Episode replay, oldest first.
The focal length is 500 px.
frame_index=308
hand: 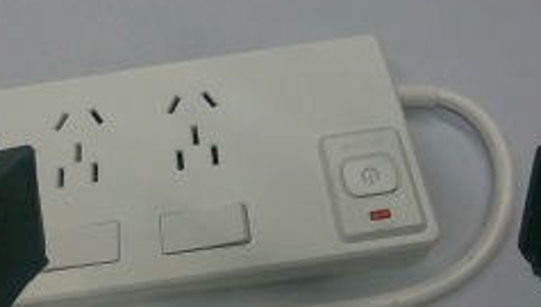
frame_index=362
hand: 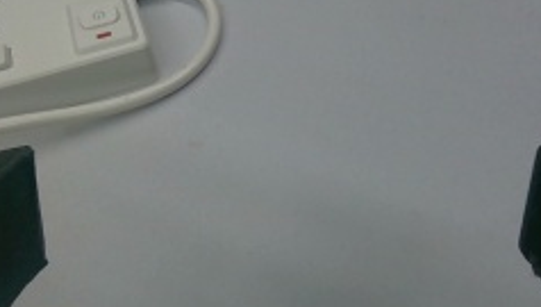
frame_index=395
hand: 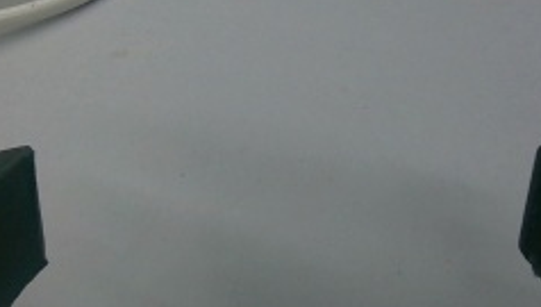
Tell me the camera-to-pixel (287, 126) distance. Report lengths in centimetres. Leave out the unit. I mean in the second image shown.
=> 22.7
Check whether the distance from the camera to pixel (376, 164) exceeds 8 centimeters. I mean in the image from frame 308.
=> Yes
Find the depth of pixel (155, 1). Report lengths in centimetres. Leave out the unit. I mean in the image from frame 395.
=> 18.7
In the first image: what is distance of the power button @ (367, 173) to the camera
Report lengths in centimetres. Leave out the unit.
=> 17.2
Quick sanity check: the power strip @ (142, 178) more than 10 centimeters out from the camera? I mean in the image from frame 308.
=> Yes
